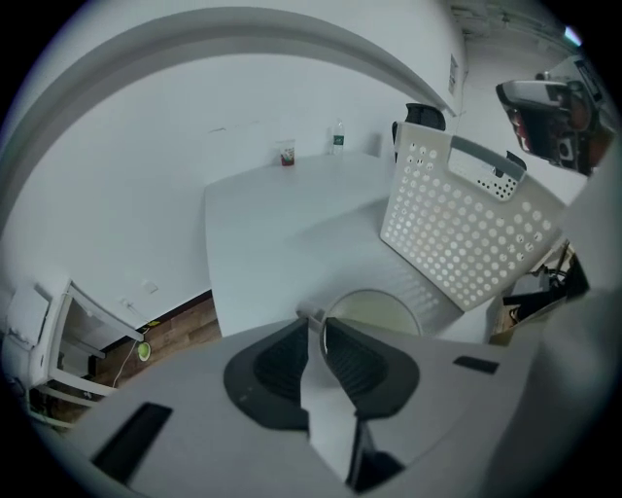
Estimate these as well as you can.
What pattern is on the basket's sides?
Rows of small round holes

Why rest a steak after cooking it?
Resting helps the meat keep more of its juices when it is cut.

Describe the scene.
A fisheye view looks past a gripper with dark fingers toward a white table against a pale wall. Several items are on or above the table, including a light-coloured basket and a clear bottle. A white chair-like frame stands on a brown floor at the left.

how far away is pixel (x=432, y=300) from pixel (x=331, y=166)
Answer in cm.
68.0 cm

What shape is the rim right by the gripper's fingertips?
Round

